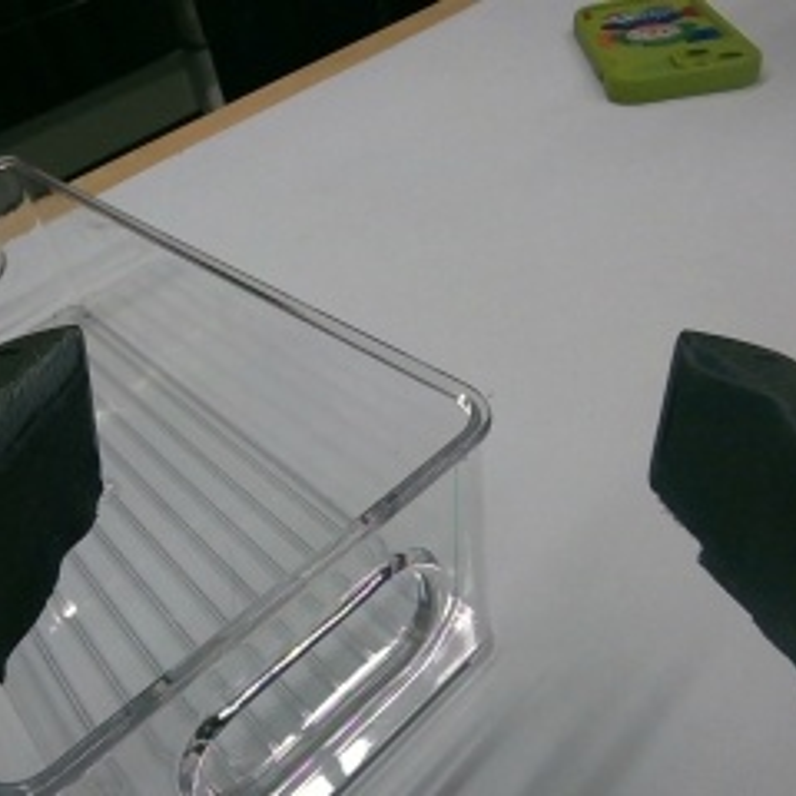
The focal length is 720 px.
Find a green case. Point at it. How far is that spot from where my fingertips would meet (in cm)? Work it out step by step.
Where the fingertips would meet: at (389, 411), depth: about 11.2 cm
Green case: at (664, 48), depth: about 40.4 cm
Ahead = object depth - fingertip depth = 40.4 - 11.2 = 29.2 cm
Right of the fingertips: about 18.2 cm
Down from the fingertips: about -20.0 cm
Straight-line distance = sqrt(ahead^2 + right^2 + down^2) = sqrt(29.2^2 + 18.2^2 + (-20.0)^2) = 39.8 cm
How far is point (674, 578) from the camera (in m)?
0.175
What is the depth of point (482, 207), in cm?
33.4
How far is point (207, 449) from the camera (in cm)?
24.3
